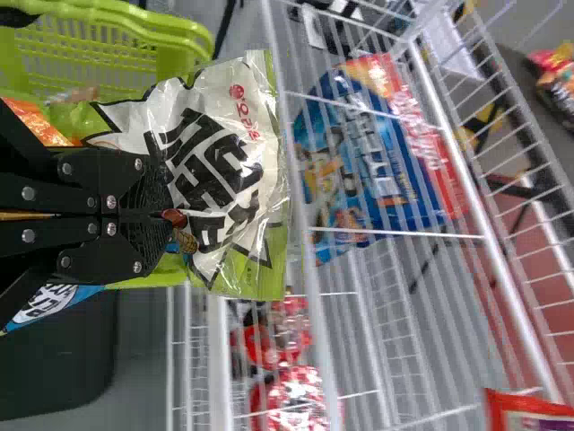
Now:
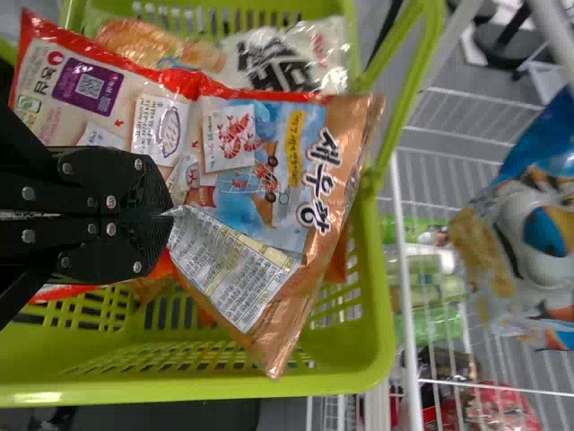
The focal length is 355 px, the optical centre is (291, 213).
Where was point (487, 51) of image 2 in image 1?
[325, 35]
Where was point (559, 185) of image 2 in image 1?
[310, 156]
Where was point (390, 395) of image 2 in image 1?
[229, 326]
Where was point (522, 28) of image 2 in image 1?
[353, 18]
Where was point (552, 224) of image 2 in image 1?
[306, 182]
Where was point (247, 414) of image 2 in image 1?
[104, 361]
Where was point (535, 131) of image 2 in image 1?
[301, 118]
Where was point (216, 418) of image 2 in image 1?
[72, 370]
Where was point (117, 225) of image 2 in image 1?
on the gripper
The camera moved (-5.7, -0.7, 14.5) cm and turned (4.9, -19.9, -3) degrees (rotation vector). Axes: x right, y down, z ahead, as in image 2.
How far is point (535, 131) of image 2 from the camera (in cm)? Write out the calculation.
Same point in image 1: (301, 118)
Lens distortion: small
Without the rotation = (301, 118) rotated by (-4.9, 19.9, 3) degrees = (434, 148)
Parallax in x = 434 - 535 = -101 px
Pixels from centre = 434 - 291 = 143 px
Depth = (focal length × move right - pixels from centre × move ahead) / parallax = (355 × (-5.7) - 143 × 14.5) / (-101) = (-2023.5 - 2073.5) / (-101) = -4097 / (-101) = 40.6 cm
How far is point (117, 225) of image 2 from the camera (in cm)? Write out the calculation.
Same point in image 1: it moves with the camera, so can't triangulate
Depth ≈ 13.2 cm
